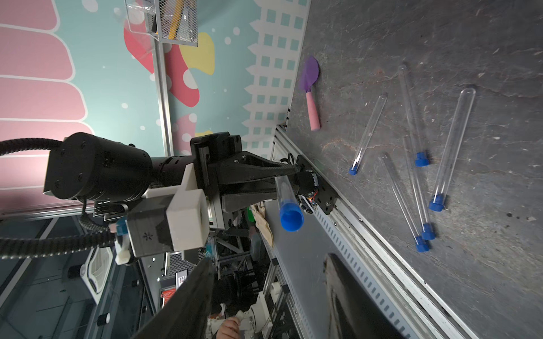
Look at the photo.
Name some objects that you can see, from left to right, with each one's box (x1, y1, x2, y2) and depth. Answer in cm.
- white wire mesh basket: [125, 0, 198, 46]; 41.3 cm
- purple and pink spoon: [299, 56, 321, 131]; 54.0 cm

